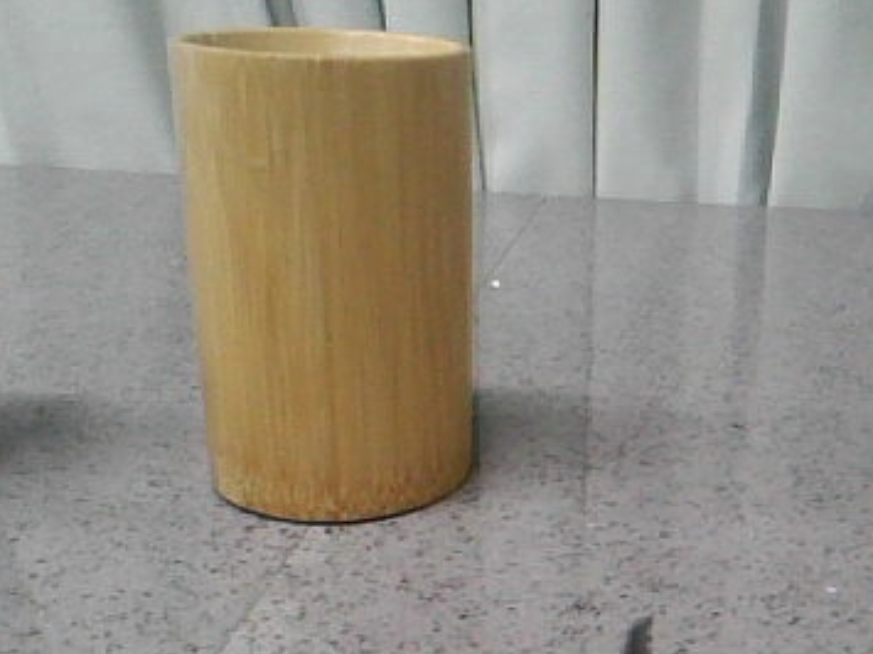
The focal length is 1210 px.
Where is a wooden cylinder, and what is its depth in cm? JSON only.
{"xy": [323, 138], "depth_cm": 31.0}
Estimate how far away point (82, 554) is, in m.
0.334
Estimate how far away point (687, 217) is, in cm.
72.2
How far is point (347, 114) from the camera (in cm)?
30.9
